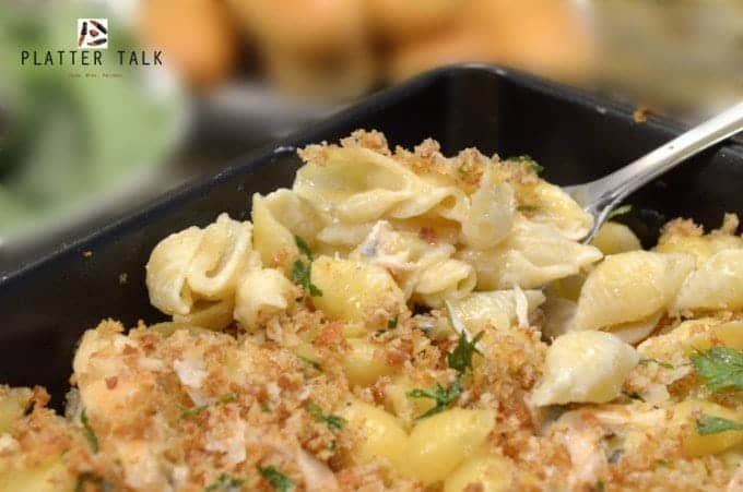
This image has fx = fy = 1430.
Compute the real length of the green herb garnish near (305, 268). Use centimeters. Reply in plain English.
At its longest, the green herb garnish near (305, 268) measures roughly 1.4cm.
